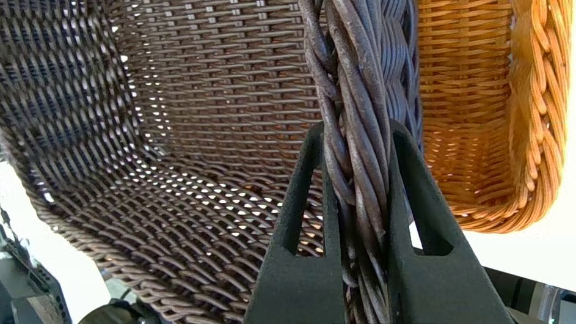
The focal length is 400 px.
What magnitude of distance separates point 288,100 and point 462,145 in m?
0.12

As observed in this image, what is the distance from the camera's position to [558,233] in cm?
24.9

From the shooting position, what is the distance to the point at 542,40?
0.483 ft

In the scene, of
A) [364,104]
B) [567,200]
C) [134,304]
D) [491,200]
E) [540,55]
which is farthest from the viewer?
[134,304]

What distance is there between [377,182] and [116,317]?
515mm

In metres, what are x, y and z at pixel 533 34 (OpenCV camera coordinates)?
(0.099, -0.052, 0.150)

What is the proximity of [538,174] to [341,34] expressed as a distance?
123 millimetres

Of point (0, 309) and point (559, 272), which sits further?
point (0, 309)

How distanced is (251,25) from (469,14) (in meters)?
0.14

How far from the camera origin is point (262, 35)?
0.28 meters

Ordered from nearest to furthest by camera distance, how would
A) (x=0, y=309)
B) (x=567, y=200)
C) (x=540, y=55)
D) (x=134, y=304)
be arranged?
(x=540, y=55) < (x=567, y=200) < (x=0, y=309) < (x=134, y=304)

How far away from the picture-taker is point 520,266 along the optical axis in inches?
10.70

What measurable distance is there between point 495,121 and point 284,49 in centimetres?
14.7

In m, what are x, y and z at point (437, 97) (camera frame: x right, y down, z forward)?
(0.103, -0.044, 0.262)

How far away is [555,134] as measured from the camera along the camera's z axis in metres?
0.16

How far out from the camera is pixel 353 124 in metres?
0.11

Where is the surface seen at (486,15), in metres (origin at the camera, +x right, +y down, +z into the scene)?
(0.121, -0.089, 0.229)

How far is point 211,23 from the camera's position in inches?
11.58

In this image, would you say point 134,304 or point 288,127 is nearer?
point 288,127

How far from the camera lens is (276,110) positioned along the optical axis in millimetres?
292

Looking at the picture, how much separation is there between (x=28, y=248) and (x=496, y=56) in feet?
4.64

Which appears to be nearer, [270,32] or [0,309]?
[270,32]

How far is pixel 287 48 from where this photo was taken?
271mm
